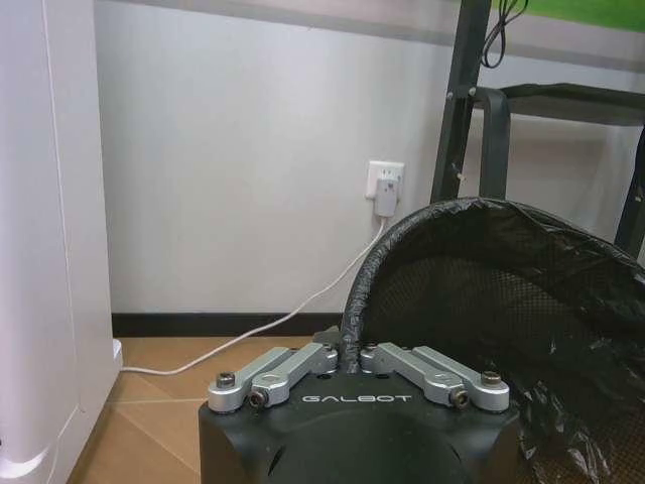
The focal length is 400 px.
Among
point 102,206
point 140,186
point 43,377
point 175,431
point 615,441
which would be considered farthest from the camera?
point 140,186

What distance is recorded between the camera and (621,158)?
101.4 centimetres

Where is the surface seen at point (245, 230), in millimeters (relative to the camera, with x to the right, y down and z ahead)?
(-175, -39, 887)

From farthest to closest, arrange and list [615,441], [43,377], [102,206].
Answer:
[102,206] → [43,377] → [615,441]

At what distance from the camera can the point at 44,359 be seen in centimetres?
40.0

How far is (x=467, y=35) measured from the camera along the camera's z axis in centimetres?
72.6

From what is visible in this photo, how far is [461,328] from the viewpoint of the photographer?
0.866ft

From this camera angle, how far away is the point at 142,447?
1.987 feet

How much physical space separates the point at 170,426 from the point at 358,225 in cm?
55.7

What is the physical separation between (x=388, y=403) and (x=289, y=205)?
2.557 ft

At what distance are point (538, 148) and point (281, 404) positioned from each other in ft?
3.382

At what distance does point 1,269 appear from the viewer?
13.35 inches

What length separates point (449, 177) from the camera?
0.784 metres

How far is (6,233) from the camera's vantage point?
13.24 inches

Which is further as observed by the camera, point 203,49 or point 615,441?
point 203,49

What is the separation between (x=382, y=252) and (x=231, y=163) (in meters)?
0.700

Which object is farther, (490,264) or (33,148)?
(33,148)

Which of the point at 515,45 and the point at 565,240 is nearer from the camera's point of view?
the point at 565,240

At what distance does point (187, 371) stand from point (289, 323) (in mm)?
262

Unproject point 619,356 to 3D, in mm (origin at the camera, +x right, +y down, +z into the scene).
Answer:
(178, 65, 237)

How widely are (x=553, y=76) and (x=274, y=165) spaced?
68.5 centimetres

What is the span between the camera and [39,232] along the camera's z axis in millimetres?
384

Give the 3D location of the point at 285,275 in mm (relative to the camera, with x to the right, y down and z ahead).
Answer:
(-90, 65, 935)
